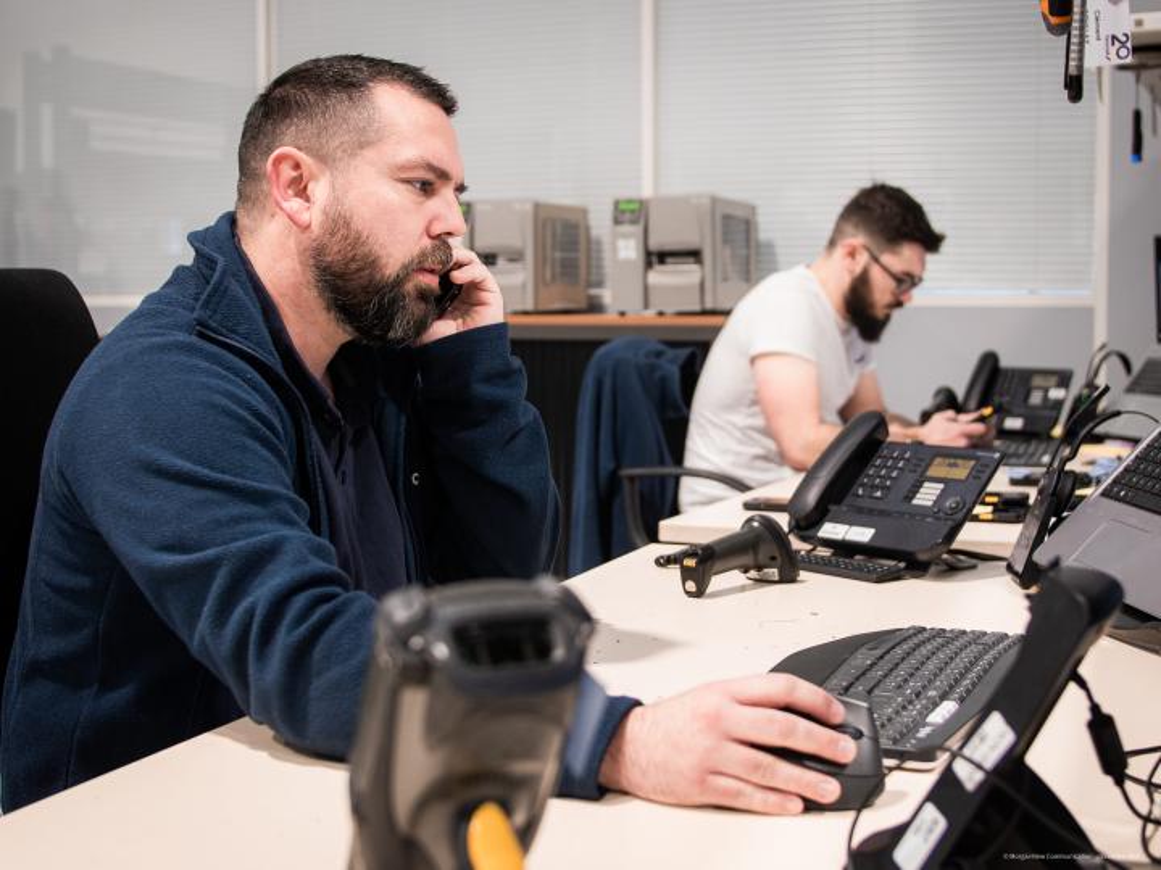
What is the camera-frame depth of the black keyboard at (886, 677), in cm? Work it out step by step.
Opposite edges: (772, 667), (1000, 681)
Real size parallel to the image plane ≈ 18.7 cm
Size in pixels = √((1000 - 772)² + (681 - 667)²) = 228 px
Focal length ≈ 1280 px
Depth = focal length × real size / size in pixels = 1280 × 18.7 / 228 = 105.0 cm
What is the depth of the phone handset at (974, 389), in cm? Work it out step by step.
Opposite edges: (922, 409), (999, 409)
Real size parallel to the image plane ≈ 21.0 cm
Size in pixels = 999 - 922 = 77 px
Depth = focal length × real size / size in pixels = 1280 × 21.0 / 77 = 349.1 cm
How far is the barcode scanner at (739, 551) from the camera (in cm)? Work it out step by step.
Opposite edges: (678, 565), (793, 547)
Real size parallel to the image plane ≈ 14.1 cm
Size in pixels = √((793 - 678)² + (565 - 547)²) = 116 px
Depth = focal length × real size / size in pixels = 1280 × 14.1 / 116 = 155.6 cm
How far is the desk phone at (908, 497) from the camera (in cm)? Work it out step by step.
Opposite edges: (810, 467), (968, 519)
Real size parallel to the image plane ≈ 22.0 cm
Size in pixels = √((968 - 810)² + (519 - 467)²) = 166 px
Depth = focal length × real size / size in pixels = 1280 × 22.0 / 166 = 169.6 cm
